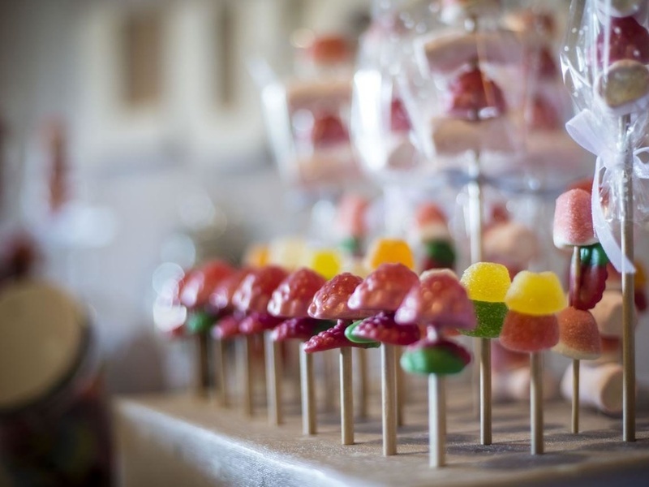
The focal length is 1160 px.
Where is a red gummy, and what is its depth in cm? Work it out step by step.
Position in the image: (387, 330)
Edge pixels: (356, 326), (420, 335)
Size in the image = √((420 - 356)² + (335 - 326)²) = 65 px
Real size ≈ 2.6 cm
Distance from the camera = focal length · real size / size in the image = 1160 · 2.6 / 65 = 46.4 cm
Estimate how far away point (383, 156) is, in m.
0.668
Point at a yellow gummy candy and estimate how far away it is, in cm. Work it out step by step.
Position in the image: (535, 294)
Edge pixels: (507, 292), (565, 295)
Size in the image = √((565 - 507)² + (295 - 292)²) = 58 px
Real size ≈ 2.4 cm
Distance from the camera = focal length · real size / size in the image = 1160 · 2.4 / 58 = 48.0 cm
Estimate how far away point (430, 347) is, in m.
0.453
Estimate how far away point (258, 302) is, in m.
0.577
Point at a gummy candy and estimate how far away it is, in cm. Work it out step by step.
Position in the image: (334, 339)
Edge pixels: (304, 344), (379, 343)
Size in the image = √((379 - 304)² + (344 - 343)²) = 75 px
Real size ≈ 3.3 cm
Distance from the camera = focal length · real size / size in the image = 1160 · 3.3 / 75 = 51.0 cm
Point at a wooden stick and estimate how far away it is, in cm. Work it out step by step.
Position in the image: (627, 288)
Edge pixels: (625, 115), (629, 439)
Size in the image = √((629 - 625)² + (439 - 115)²) = 324 px
Real size ≈ 13.9 cm
Distance from the camera = focal length · real size / size in the image = 1160 · 13.9 / 324 = 49.8 cm
